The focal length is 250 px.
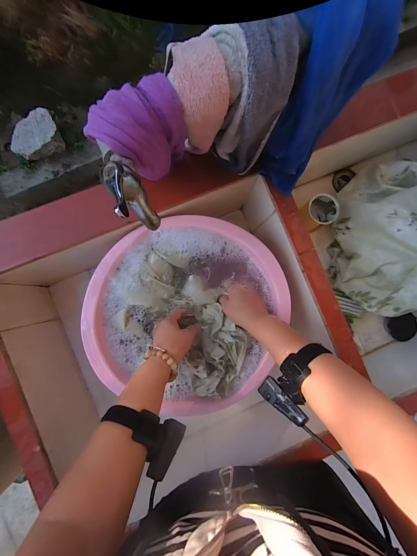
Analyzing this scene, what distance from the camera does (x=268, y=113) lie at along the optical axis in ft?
0.911

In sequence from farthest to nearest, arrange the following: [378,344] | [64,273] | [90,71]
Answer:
[90,71]
[378,344]
[64,273]

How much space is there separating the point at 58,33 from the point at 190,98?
1574mm

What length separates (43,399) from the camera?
47.6 cm

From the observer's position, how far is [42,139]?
1.126 m

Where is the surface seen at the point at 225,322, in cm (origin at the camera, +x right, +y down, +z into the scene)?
(3.0, 8.1, 45.8)

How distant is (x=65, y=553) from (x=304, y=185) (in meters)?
0.741

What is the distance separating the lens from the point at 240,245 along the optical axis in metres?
0.468

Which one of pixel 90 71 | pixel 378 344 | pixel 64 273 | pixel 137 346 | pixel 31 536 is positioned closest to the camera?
pixel 31 536

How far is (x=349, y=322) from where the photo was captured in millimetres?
597

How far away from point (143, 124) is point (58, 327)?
49.1 centimetres

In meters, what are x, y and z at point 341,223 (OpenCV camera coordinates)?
(0.311, -0.127, 0.585)

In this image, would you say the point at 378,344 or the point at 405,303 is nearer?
the point at 405,303

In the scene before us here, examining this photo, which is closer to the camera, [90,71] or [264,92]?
[264,92]

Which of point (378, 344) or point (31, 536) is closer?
point (31, 536)

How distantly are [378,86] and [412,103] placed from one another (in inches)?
4.25

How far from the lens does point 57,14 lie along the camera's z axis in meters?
1.193

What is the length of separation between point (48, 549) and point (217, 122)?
1.411ft

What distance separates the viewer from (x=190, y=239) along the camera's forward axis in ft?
1.501

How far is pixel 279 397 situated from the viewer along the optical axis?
1.120 ft

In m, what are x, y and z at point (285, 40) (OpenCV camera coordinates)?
(0.071, -0.217, 0.229)

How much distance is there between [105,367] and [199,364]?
15.8cm

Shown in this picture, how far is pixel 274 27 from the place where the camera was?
223mm
